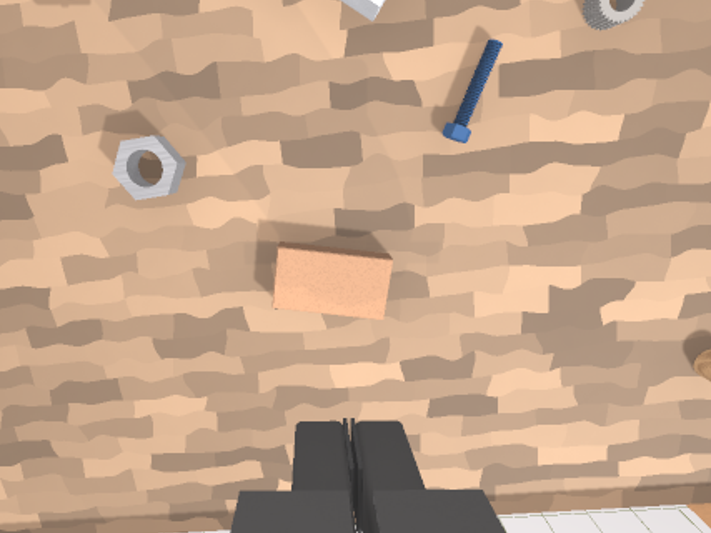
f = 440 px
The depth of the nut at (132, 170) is twenty-eight centimetres.
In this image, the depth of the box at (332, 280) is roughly thirty centimetres.
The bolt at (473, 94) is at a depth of twenty-nine centimetres.
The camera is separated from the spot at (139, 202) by thirty centimetres.
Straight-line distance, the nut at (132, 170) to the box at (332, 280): sixteen centimetres.
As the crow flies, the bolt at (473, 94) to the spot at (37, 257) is thirty-three centimetres.
